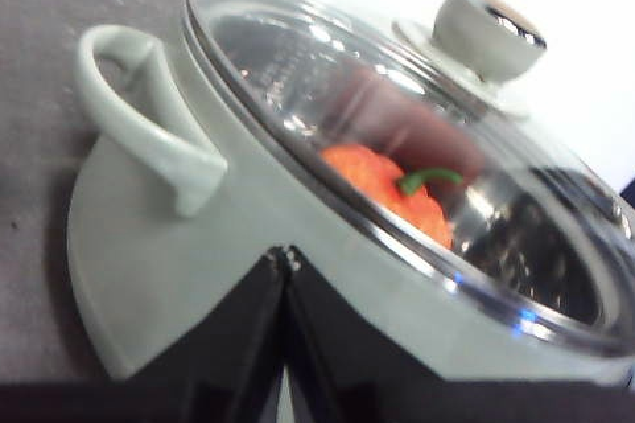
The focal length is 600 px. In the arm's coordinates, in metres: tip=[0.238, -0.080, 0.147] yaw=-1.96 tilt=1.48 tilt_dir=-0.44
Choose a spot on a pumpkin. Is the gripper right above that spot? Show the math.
Pumpkin: pixel (386, 187)
Spot straight below the gripper: below the picture
Error right in the picture ~ 0.074 m
Error up in the picture ~ 0.143 m
Picture right, in the arm's axes = (cos(yaw), sin(yaw)) = (cos(-1.96), sin(-1.96)) = (-0.379, -0.925)
Picture up, in the arm's axes = (-sin(yaw), cos(yaw)) = (0.925, -0.379)
Move = error right * picture right + error up * picture up = 0.074 * (-0.379, -0.925) + 0.143 * (0.925, -0.379) = (0.104, -0.123) m
New position = tip + move = (0.238, -0.080) + (0.104, -0.123) = (0.342, -0.203) m
Distance to move = sqrt(0.104**2 + (-0.123)**2) = 0.161 m
Lined up (within 0.02 m)? 0.161 >= 0.02, so no
